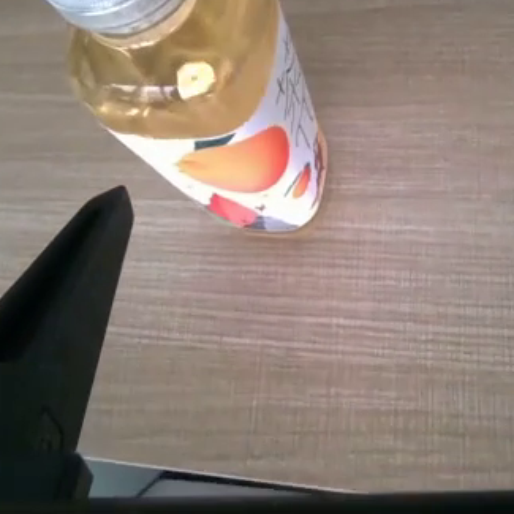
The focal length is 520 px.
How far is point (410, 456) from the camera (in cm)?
23.2
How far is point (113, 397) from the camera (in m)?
0.263
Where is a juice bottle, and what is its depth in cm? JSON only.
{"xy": [188, 84], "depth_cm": 14.2}
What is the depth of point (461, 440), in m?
0.230
